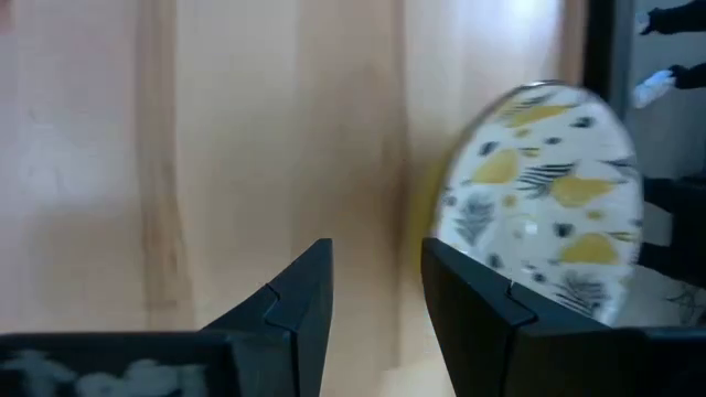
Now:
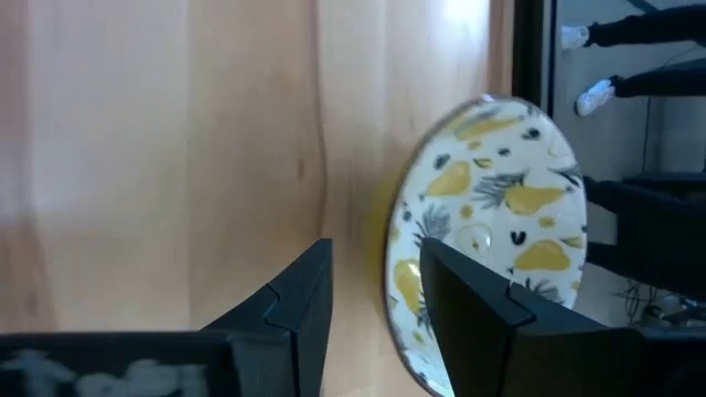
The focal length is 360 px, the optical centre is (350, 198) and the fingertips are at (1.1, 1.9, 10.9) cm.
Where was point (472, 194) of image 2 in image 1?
[517, 183]
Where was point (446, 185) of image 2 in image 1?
[490, 173]
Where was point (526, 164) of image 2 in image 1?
[576, 154]
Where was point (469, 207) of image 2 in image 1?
[513, 197]
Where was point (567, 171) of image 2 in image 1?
[620, 162]
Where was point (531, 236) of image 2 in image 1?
[577, 228]
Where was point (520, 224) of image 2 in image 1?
[565, 216]
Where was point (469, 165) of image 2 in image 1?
[515, 154]
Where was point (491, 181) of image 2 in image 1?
[538, 170]
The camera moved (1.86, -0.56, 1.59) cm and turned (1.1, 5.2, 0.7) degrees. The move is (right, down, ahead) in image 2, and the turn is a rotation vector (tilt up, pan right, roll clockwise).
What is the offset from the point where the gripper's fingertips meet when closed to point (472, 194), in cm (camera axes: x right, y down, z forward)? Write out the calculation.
Same point in image 1: (517, 183)
Lens distortion: small
Without the rotation = (517, 183) rotated by (-1.1, -5.2, -0.7) degrees = (479, 189)
Disparity in x = 479 - 472 = 7 px, too small to triangulate
Depth by eye: about 17.7 cm
Right of the camera = (x - centre x) * depth / focal length = (472 - 350) * 17.7 / 360 = 6.0 cm
Down from the camera = (y - centre y) * depth / focal length = (194 - 198) * 17.7 / 360 = -0.2 cm
Offset = (right, down, depth) - fingertips = (6.0, -0.2, 17.7) - (1.1, 1.9, 10.9) = (4.9, -2.1, 6.8) cm
Between the fingers? no
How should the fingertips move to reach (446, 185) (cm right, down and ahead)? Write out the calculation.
Same point in image 1: (490, 173)
Lens distortion: small
Without the rotation = (490, 173) rotated by (-1.1, -5.2, -0.7) degrees = (453, 179)
Disparity in x = 453 - 446 = 7 px, too small to triangulate
Depth by eye: about 17.2 cm
Right of the camera = (x - centre x) * depth / focal length = (446 - 350) * 17.2 / 360 = 4.6 cm
Down from the camera = (y - centre y) * depth / focal length = (185 - 198) * 17.2 / 360 = -0.6 cm
Offset = (right, down, depth) - fingertips = (4.6, -0.6, 17.2) - (1.1, 1.9, 10.9) = (3.5, -2.5, 6.3) cm
Between the fingers? no
